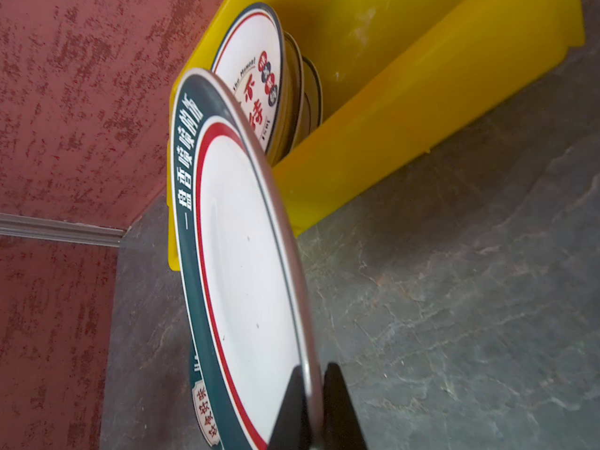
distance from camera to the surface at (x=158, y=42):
39 cm
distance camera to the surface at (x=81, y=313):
79 cm
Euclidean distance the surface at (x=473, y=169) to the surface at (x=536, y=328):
10 cm
